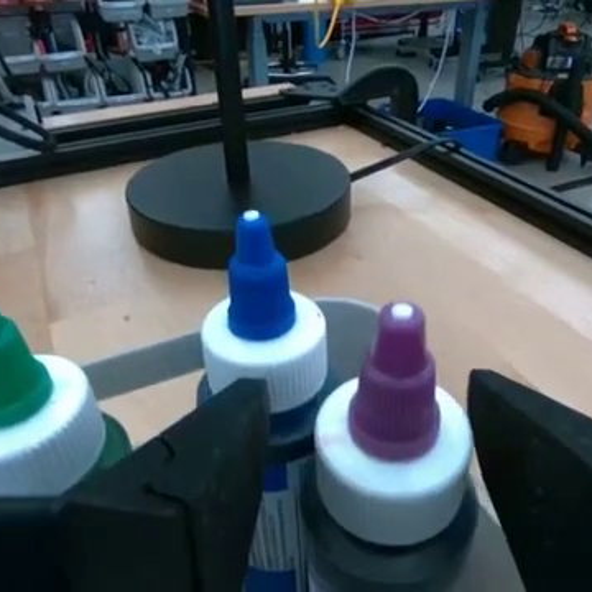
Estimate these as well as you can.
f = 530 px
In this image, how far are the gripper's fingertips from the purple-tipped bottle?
Around 1.0 in, I'd say.
